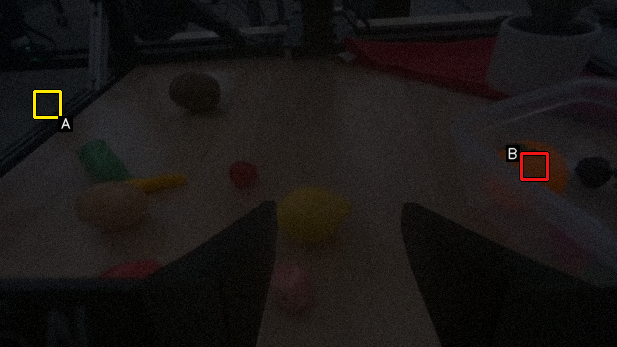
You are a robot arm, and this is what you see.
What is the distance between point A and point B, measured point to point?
They're about 64.9 cm apart.
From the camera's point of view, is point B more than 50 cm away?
no
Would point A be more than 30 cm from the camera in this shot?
yes
